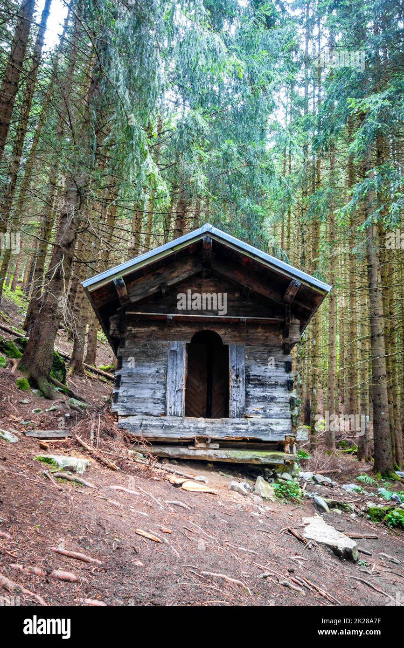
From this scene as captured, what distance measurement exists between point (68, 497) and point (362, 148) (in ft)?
38.5

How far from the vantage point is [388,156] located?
11.3 metres

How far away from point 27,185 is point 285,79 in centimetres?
1138

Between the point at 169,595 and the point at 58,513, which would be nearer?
the point at 169,595

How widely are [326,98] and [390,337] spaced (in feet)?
28.3

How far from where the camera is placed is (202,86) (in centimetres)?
1122

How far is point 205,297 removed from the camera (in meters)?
7.96

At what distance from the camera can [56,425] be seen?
6.76 meters

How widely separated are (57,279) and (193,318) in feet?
12.5

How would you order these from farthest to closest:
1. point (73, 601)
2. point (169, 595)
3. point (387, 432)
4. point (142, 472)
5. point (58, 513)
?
point (387, 432)
point (142, 472)
point (58, 513)
point (169, 595)
point (73, 601)

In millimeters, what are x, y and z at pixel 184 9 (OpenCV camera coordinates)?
(-321, -5944, 6391)

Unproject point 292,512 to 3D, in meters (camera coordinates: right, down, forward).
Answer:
(1.62, 3.37, 6.05)

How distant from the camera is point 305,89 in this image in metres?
17.4

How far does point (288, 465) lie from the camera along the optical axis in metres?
7.21

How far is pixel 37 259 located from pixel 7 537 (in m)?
13.0

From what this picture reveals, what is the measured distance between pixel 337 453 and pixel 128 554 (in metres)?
13.6

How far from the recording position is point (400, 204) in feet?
30.3

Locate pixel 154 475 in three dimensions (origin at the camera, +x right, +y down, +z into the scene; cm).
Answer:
(-83, 262, 585)

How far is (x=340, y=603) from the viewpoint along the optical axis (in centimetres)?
349

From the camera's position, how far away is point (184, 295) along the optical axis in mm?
7945

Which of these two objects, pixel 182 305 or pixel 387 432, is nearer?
pixel 182 305

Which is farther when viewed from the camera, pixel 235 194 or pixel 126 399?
pixel 235 194

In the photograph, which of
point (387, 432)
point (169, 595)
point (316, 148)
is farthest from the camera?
point (316, 148)
